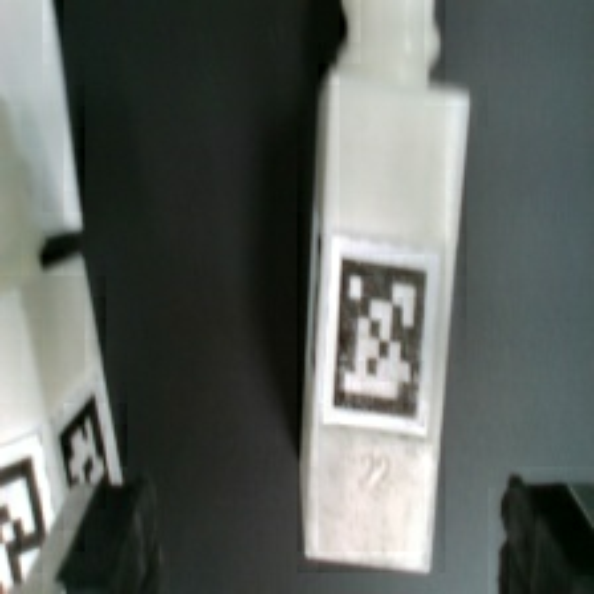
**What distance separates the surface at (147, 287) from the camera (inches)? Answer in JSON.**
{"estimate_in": 4.9}

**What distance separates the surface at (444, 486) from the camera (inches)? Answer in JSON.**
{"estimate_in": 5.2}

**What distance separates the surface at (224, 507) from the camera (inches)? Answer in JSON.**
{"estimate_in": 5.1}

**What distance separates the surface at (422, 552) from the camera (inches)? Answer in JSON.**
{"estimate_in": 3.9}

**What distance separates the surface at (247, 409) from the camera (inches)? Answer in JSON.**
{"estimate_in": 5.0}

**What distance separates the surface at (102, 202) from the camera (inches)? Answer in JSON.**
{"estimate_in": 4.8}

